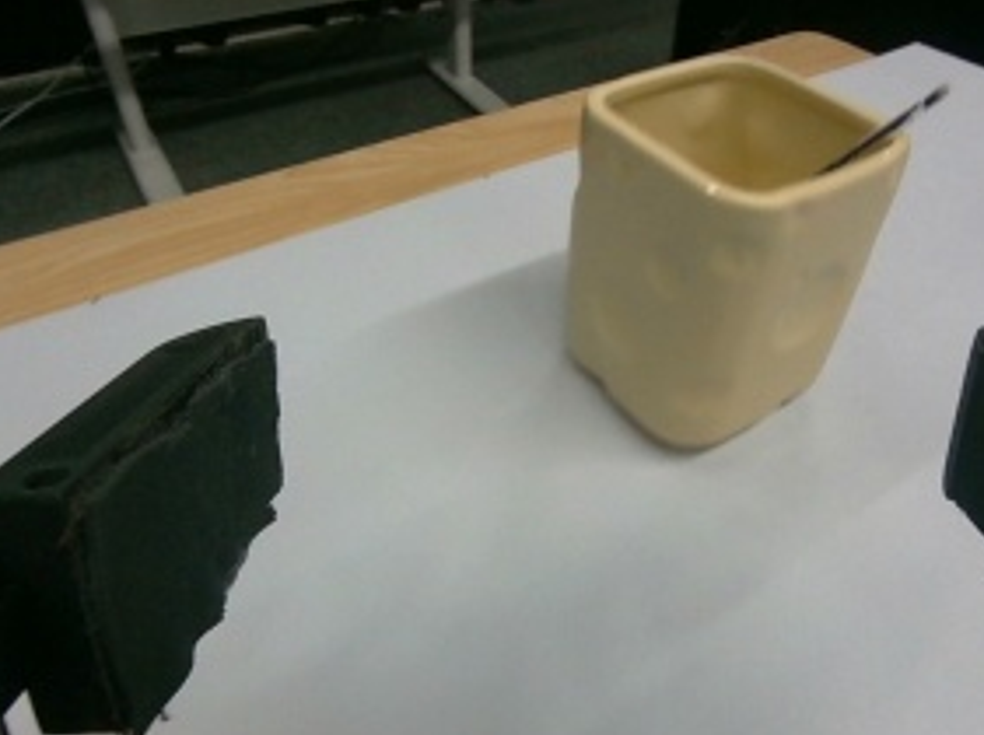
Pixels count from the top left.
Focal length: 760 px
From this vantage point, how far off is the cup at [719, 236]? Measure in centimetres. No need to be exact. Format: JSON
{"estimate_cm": 21}
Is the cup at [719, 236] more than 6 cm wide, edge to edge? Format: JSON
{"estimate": true}
